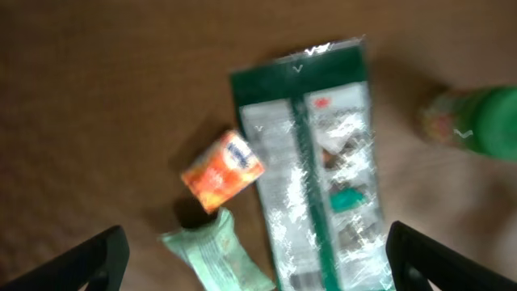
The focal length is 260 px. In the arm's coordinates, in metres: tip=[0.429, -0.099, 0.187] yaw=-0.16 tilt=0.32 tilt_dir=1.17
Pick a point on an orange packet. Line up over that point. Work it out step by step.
Orange packet: at (227, 169)
Spot straight below the gripper: (245, 155)
Gap right in the picture ~ -0.017 m
Gap up in the picture ~ -0.012 m
Picture right, in the arm's axes = (cos(yaw), sin(yaw)) = (cos(-0.16), sin(-0.16)) = (0.987, -0.159)
Picture up, in the arm's axes = (-sin(yaw), cos(yaw)) = (0.159, 0.987)
Move = gap right * picture right + gap up * picture up = -0.017 * (0.987, -0.159) + (-0.012) * (0.159, 0.987) = (-0.019, -0.009) m
Goal = tip + move = (0.429, -0.099) + (-0.019, -0.009) = (0.410, -0.108) m
Length of the move = sqrt((-0.019)**2 + (-0.009)**2) = 0.021 m
Already lined up (within 0.02 m)? 0.021 >= 0.02, so no
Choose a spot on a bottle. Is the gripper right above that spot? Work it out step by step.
Bottle: at (469, 117)
Spot straight below the gripper: (245, 155)
Gap right in the picture ~ 0.197 m
Gap up in the picture ~ 0.040 m
Picture right, in the arm's axes = (cos(yaw), sin(yaw)) = (cos(-0.16), sin(-0.16)) = (0.987, -0.159)
Picture up, in the arm's axes = (-sin(yaw), cos(yaw)) = (0.159, 0.987)
Move = gap right * picture right + gap up * picture up = 0.197 * (0.987, -0.159) + 0.040 * (0.159, 0.987) = (0.201, 0.008) m
Goal = tip + move = (0.429, -0.099) + (0.201, 0.008) = (0.630, -0.091) m
Length of the move = sqrt(0.201**2 + 0.008**2) = 0.201 m
Lined up (within 0.02 m)? 0.201 >= 0.02, so no
